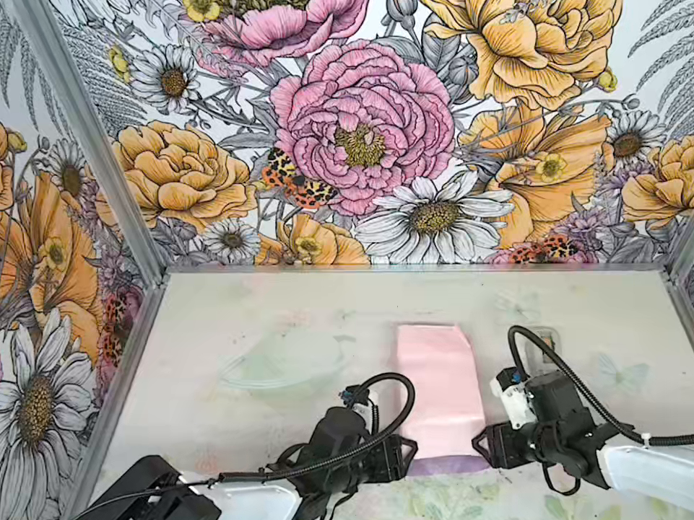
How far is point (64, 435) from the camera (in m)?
0.940
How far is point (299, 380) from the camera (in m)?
1.060
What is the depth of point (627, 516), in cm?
88.3
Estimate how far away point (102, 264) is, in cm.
107.3
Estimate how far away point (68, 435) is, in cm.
95.4
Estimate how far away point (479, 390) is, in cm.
94.9
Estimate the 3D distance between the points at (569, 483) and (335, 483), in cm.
41.6
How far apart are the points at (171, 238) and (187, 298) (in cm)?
14.4
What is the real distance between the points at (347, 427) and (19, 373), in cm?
52.0
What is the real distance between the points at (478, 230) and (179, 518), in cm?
90.9
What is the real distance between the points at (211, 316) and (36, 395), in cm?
36.9
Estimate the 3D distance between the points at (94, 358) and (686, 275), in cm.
127.9
